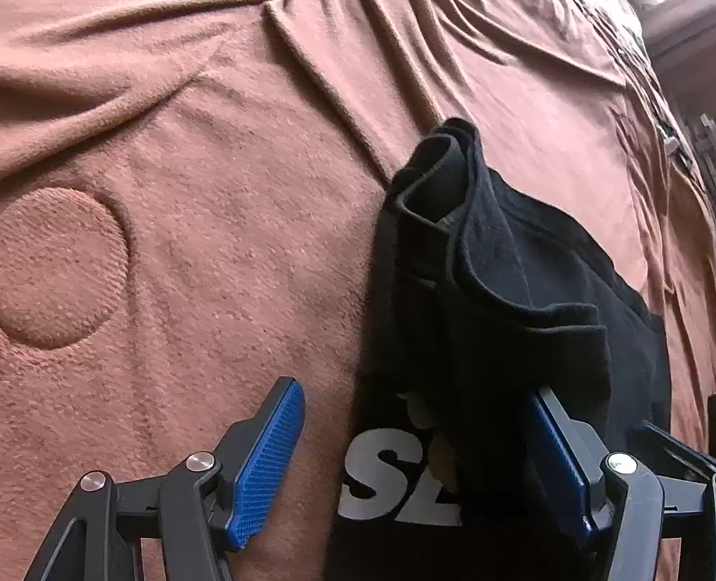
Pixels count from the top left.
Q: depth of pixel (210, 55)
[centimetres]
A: I'd say 14.7 cm.
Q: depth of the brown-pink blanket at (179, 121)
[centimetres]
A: I'd say 13.5 cm.
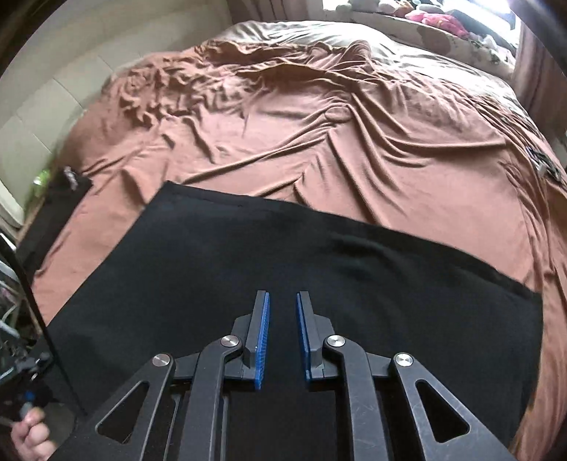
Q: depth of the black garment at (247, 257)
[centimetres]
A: I'd say 22.6 cm.
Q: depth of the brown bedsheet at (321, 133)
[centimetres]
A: I'd say 37.2 cm.
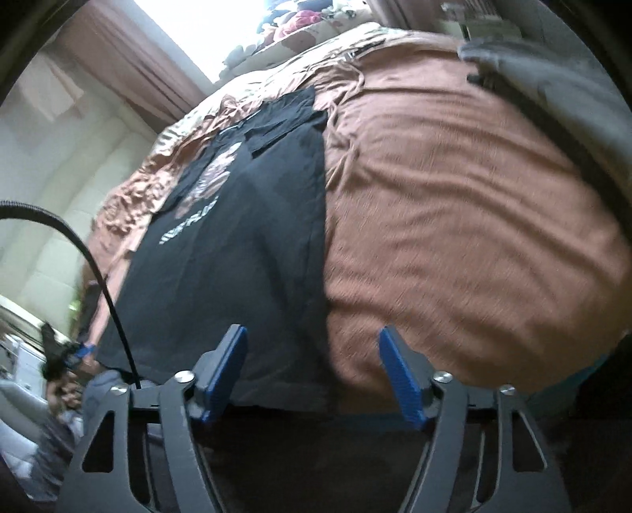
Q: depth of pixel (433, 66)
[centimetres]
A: I'd say 29.5 cm.
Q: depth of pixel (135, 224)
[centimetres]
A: I'd say 79.4 cm.
